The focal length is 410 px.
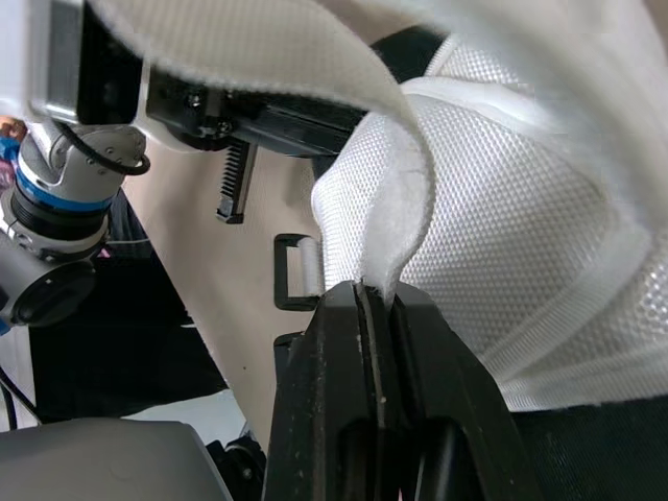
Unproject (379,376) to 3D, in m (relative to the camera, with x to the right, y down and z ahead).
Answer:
(0.007, 0.019, 0.063)

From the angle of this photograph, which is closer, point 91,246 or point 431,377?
point 431,377

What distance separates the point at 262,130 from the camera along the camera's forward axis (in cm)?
15.9

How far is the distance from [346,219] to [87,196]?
0.218m

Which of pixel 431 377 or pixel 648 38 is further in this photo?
pixel 648 38

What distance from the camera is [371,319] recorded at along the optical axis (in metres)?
0.072

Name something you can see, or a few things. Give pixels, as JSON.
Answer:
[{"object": "white woven strap", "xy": [387, 199]}]

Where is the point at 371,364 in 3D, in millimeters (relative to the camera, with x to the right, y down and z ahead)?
(6, 18, 64)

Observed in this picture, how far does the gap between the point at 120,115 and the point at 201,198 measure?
14.7 cm

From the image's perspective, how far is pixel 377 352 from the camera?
67 mm

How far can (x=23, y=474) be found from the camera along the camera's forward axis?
0.239 m

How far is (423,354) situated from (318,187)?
8.5 cm

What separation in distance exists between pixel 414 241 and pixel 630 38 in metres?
0.069

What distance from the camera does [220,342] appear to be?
280 mm

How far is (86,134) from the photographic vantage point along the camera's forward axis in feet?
0.743

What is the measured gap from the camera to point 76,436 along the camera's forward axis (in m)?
0.268

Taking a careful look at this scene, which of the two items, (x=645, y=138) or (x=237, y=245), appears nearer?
(x=645, y=138)

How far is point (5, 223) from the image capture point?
0.267 metres
